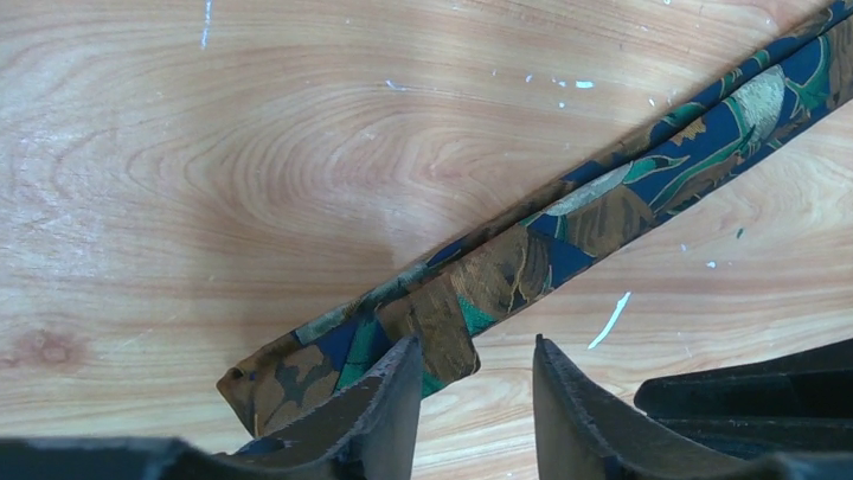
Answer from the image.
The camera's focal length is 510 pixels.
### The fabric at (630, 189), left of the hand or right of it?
right

